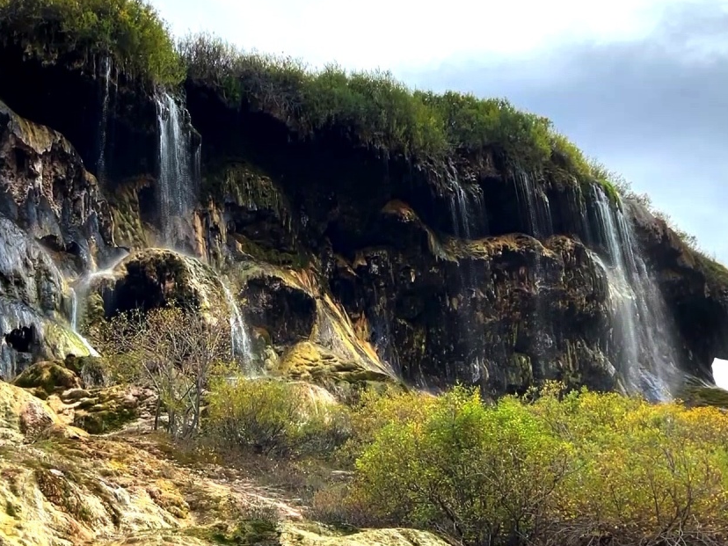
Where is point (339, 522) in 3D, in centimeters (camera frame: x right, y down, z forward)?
(-48, 489, 1572)

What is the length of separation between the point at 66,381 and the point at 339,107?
29.8m

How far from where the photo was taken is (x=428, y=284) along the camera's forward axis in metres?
52.4

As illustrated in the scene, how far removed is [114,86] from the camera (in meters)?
41.0

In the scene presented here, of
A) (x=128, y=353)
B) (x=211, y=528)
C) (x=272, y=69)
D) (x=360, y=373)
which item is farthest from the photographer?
(x=272, y=69)

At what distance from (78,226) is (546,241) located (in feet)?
107

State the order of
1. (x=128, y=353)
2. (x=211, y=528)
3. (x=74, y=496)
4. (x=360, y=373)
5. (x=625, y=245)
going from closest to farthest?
(x=211, y=528), (x=74, y=496), (x=128, y=353), (x=360, y=373), (x=625, y=245)

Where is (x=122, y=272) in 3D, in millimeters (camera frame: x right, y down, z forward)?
(-11384, -46, 37372)

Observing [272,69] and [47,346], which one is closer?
[47,346]

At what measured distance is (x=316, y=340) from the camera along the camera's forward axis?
43.6 meters

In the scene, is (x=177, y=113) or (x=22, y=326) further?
(x=177, y=113)

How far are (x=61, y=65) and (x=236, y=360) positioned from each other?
17.5m

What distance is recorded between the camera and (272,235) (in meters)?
49.1

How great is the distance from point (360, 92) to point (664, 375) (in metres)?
30.8

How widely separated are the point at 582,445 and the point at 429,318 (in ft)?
111

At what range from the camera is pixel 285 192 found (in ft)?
167

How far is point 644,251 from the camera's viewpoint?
2478 inches

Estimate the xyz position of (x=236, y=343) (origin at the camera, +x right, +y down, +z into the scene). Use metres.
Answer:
(-6.11, 3.38, 38.39)

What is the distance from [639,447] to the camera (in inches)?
667

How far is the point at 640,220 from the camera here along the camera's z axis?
6307 centimetres

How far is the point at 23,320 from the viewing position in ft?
97.7

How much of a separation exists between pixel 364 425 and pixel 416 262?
2579 centimetres

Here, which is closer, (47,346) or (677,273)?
(47,346)
